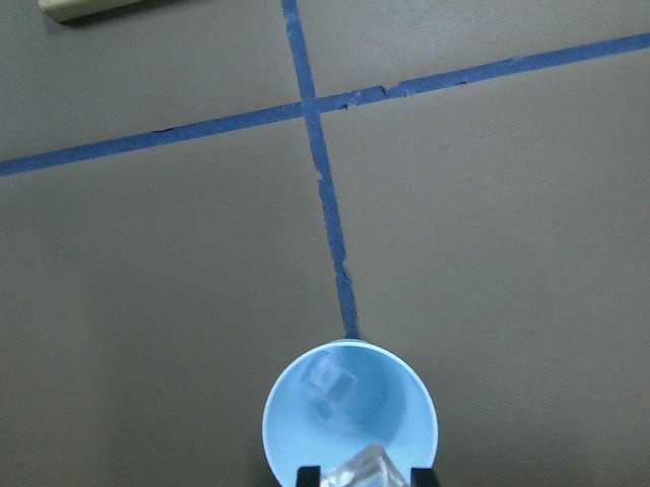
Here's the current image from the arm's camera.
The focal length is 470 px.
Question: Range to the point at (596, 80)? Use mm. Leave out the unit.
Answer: 296

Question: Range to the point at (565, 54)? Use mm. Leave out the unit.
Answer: 298

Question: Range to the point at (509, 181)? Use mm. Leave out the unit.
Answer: 295

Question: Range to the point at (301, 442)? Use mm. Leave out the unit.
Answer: 249

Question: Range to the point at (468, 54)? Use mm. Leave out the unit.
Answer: 301

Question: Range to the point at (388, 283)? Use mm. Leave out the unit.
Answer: 294

